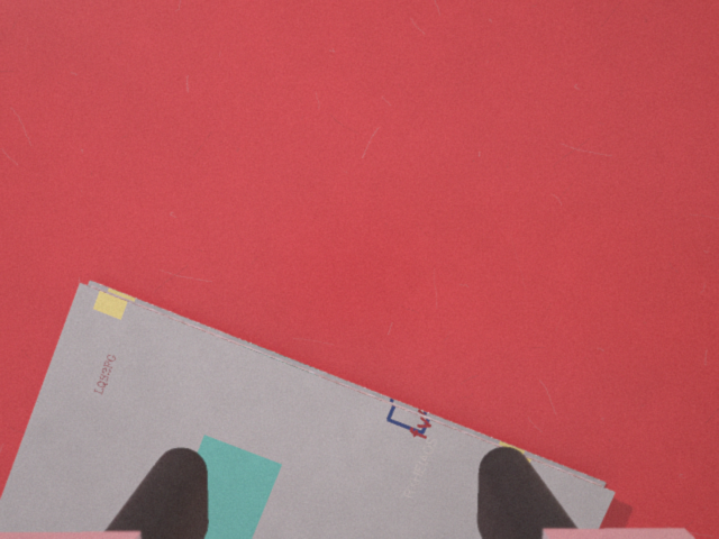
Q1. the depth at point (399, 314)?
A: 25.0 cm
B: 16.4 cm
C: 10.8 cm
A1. A: 25.0 cm

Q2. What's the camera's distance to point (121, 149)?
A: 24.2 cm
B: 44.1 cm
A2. A: 24.2 cm

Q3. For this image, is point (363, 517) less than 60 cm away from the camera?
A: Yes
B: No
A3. A: Yes

